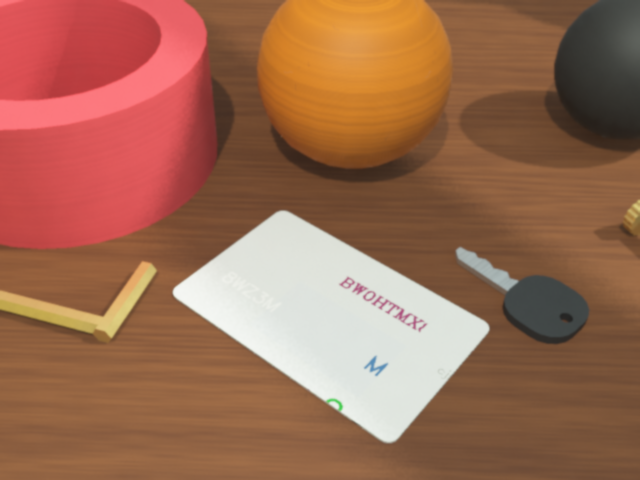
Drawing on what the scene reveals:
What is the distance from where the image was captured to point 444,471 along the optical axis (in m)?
0.19

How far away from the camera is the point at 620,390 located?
0.21m

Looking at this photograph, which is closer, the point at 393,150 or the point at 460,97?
the point at 393,150

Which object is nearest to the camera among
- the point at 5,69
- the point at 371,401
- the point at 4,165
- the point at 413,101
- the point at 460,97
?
the point at 371,401

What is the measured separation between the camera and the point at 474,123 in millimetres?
307

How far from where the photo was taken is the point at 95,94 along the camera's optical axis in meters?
0.23

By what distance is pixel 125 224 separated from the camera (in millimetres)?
250

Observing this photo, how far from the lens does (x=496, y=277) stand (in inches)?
9.29

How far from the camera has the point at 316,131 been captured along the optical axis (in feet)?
0.82

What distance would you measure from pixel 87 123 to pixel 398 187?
114mm

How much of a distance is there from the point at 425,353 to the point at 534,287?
0.147 ft

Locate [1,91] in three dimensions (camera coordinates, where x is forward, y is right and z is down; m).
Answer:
(0.290, -0.126, -0.059)

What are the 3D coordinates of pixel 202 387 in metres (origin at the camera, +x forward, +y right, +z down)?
(0.206, -0.033, 0.042)

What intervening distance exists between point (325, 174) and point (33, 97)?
0.418ft

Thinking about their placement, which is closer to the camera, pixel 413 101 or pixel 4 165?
pixel 4 165

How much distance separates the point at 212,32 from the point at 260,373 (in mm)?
212

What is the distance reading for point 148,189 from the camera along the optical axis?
9.73 inches
